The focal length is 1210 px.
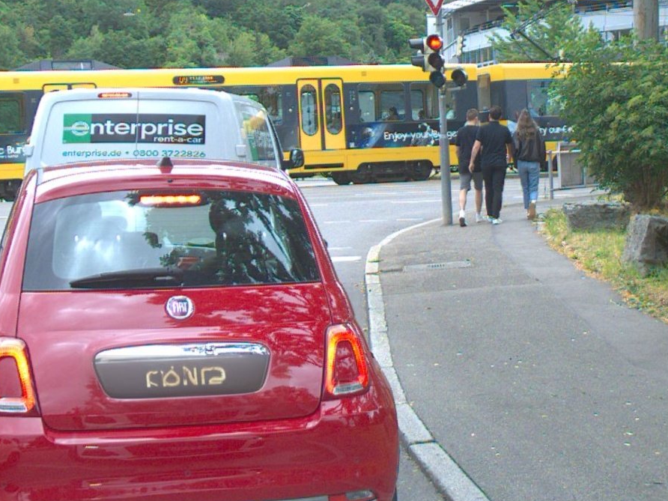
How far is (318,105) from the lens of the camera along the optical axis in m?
38.0

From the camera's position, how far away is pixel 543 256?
44.6ft

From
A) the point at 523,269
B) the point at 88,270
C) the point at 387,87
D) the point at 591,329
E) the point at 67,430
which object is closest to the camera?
the point at 67,430

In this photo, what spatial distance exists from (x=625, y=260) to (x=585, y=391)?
516 cm

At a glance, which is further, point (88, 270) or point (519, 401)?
point (519, 401)

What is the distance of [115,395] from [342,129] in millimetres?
32164

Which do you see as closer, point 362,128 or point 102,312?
point 102,312

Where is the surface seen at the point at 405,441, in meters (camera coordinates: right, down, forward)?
(0.25, 0.64, 4.29)

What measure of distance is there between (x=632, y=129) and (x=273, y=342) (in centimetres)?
1435

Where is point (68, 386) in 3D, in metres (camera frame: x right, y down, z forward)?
(-0.87, 0.42, 4.01)

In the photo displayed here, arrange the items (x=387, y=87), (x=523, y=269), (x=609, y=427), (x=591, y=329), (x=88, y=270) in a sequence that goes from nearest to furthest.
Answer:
1. (x=88, y=270)
2. (x=609, y=427)
3. (x=591, y=329)
4. (x=523, y=269)
5. (x=387, y=87)

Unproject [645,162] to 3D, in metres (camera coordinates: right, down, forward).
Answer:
(4.61, -1.23, 17.73)

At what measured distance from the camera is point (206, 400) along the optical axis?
4064 millimetres

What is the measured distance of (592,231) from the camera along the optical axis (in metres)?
15.4

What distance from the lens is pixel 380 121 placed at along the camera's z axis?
36127 mm

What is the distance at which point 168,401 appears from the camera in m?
4.03

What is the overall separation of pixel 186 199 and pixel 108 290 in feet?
1.38

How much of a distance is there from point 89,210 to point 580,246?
10078 millimetres

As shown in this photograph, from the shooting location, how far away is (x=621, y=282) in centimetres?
1117

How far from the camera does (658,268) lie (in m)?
11.0

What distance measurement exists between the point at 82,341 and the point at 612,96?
1520cm

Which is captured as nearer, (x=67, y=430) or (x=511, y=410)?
(x=67, y=430)

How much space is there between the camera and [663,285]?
10.5 metres
